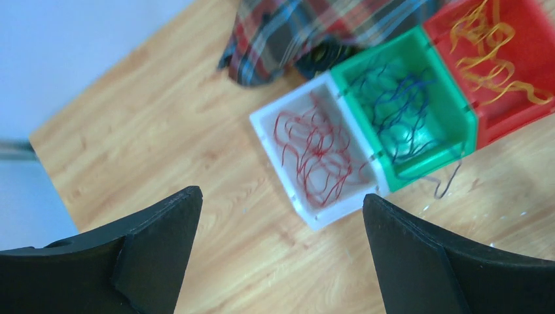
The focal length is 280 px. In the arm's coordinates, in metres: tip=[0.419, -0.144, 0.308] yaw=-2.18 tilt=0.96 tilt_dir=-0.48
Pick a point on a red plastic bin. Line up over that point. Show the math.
Red plastic bin: at (511, 112)
Going straight down, the gripper lands at: (318, 185)
Error right in the image ≈ 0.255 m
Error up in the image ≈ 0.101 m
Image right, in the arm's axes = (cos(yaw), sin(yaw)) = (cos(-2.18), sin(-2.18)) = (-0.572, -0.820)
Image up, in the arm's axes = (-sin(yaw), cos(yaw)) = (0.820, -0.572)
Move = error right × image right + error up × image up = 0.255 × (-0.572, -0.820) + 0.101 × (0.820, -0.572) = (-0.063, -0.267) m
New position = tip + move = (0.419, -0.144) + (-0.063, -0.267) = (0.356, -0.411) m
Length of the move = √((-0.063)² + (-0.267)²) = 0.274 m
Already lined up (within 0.02 m)? 0.274 ≥ 0.02, so no
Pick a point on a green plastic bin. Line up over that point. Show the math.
Green plastic bin: at (449, 127)
Going straight down, the gripper lands at: (318, 185)
Error right in the image ≈ 0.177 m
Error up in the image ≈ 0.081 m
Image right, in the arm's axes = (cos(yaw), sin(yaw)) = (cos(-2.18), sin(-2.18)) = (-0.572, -0.820)
Image up, in the arm's axes = (-sin(yaw), cos(yaw)) = (0.820, -0.572)
Move = error right × image right + error up × image up = 0.177 × (-0.572, -0.820) + 0.081 × (0.820, -0.572) = (-0.035, -0.191) m
New position = tip + move = (0.419, -0.144) + (-0.035, -0.191) = (0.384, -0.335) m
Length of the move = √((-0.035)² + (-0.191)²) = 0.194 m
Already lined up (within 0.02 m)? 0.194 ≥ 0.02, so no
